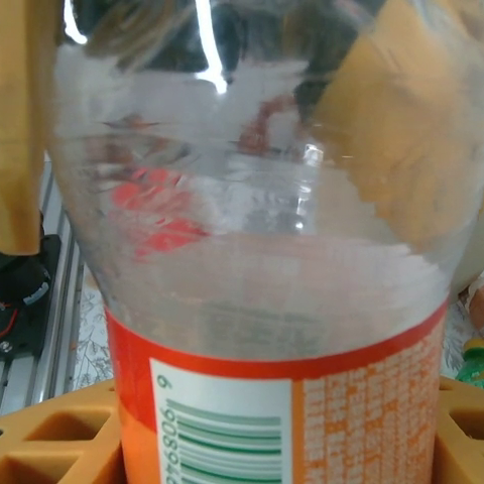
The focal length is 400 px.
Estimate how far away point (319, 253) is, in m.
0.049
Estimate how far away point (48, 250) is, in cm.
56.1
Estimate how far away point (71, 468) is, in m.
0.056
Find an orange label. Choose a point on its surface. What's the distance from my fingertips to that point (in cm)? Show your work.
Where the fingertips would meet: at (280, 386), depth ≈ 9.4 cm
Orange label: at (343, 418), depth ≈ 4.8 cm
Ahead = object depth − fingertip depth = 4.8 − 9.4 = -4.6 cm
Right of the fingertips ≈ 0.7 cm
Down from the fingertips ≈ -1.2 cm
Distance = √(ahead² + right² + down²) = √((-4.6)² + 0.7² + (-1.2)²) = 4.8 cm
